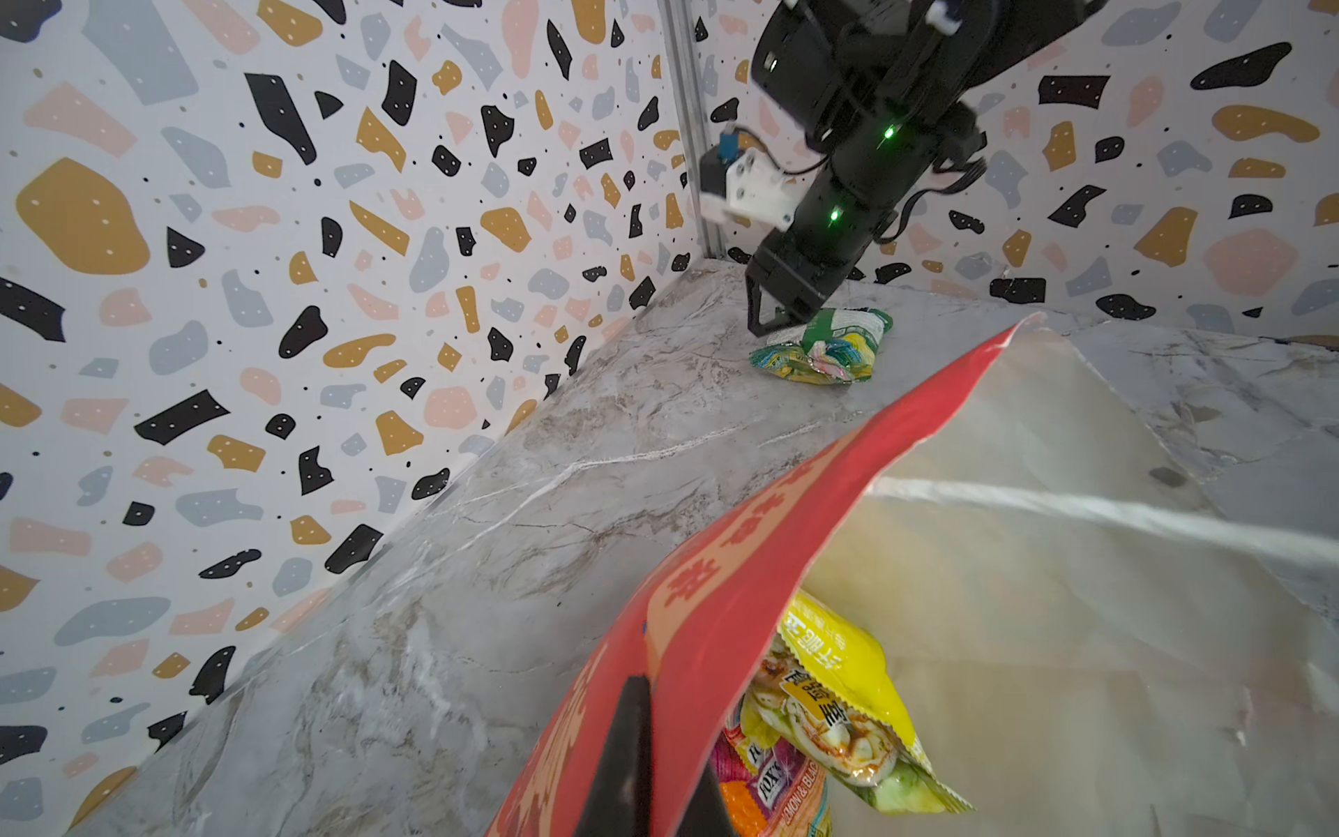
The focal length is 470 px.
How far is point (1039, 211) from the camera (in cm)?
50.5
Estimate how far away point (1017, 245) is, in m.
0.54
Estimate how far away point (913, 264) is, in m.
0.62
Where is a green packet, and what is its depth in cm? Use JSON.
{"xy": [825, 350], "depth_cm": 48.8}
